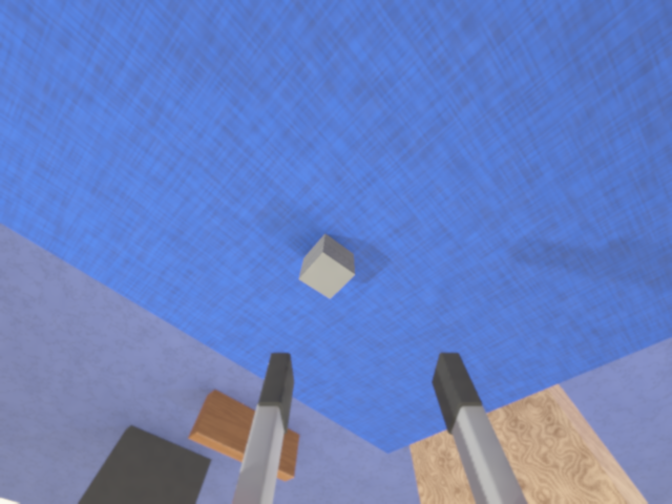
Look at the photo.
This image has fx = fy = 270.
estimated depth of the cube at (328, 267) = 23.2 centimetres.
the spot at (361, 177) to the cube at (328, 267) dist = 8.1 centimetres.
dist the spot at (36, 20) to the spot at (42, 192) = 13.3 centimetres.
